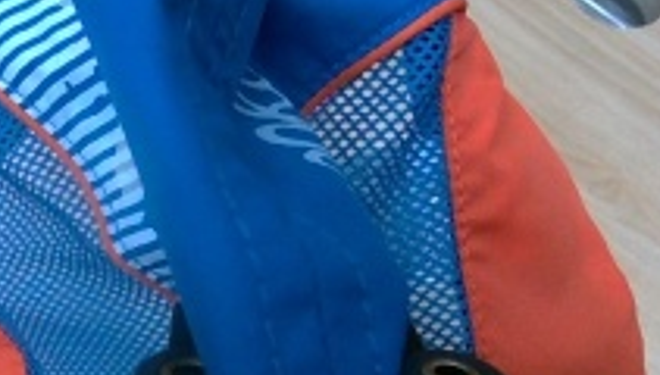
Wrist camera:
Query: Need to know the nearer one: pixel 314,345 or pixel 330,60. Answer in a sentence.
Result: In the depth comparison of pixel 314,345 and pixel 330,60, the closer one is pixel 314,345.
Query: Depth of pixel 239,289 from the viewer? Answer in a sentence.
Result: In this image, the depth of pixel 239,289 is roughly 0.069m.
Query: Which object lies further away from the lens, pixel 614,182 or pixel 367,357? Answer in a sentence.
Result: Comparing how far pixel 614,182 and pixel 367,357 are from the camera, the farther is pixel 614,182.
